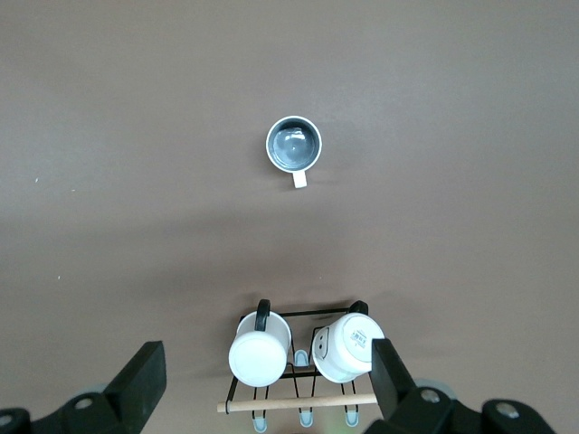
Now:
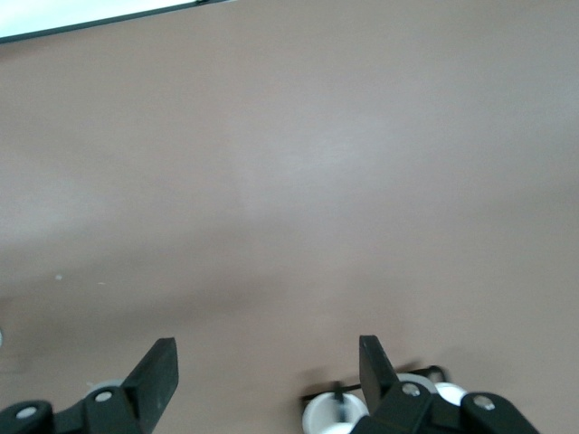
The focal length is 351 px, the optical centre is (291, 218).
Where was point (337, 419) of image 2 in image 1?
[257, 328]
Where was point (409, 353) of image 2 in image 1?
[344, 291]
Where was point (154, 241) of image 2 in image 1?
[119, 158]
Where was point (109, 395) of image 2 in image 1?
on the gripper
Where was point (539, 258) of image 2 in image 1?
[480, 217]
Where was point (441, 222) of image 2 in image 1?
[388, 171]
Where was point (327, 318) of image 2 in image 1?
[270, 248]
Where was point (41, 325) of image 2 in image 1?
[17, 222]
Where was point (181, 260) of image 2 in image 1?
[142, 179]
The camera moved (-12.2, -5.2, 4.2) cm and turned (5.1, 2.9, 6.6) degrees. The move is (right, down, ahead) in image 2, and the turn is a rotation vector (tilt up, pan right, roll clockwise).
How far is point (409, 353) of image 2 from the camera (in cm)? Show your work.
Same point in image 1: (344, 291)
Lens distortion: small
With the camera's turn undone = (344, 291) rotated by (-5.1, -2.9, -6.6) degrees = (337, 318)
Parallax in x = 337 - 409 = -72 px
Pixels from centre = 337 - 291 = 46 px
Depth = (focal length * move right - pixels from centre * move ahead) / parallax = (351 * (-12.2) - 46 * 4.2) / (-72) = (-4282.2 - 193.2) / (-72) = -4475.4 / (-72) = 62.2 cm
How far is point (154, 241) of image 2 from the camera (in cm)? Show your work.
Same point in image 1: (119, 158)
Lens distortion: small
With the camera's turn undone = (119, 158) rotated by (-5.1, -2.9, -6.6) degrees = (94, 210)
Parallax in x = 94 - 154 = -60 px
Pixels from centre = 94 - 291 = -197 px
Depth = (focal length * move right - pixels from centre * move ahead) / parallax = (351 * (-12.2) - (-197) * 4.2) / (-60) = (-4282.2 - (-827.4)) / (-60) = -3454.8 / (-60) = 57.6 cm
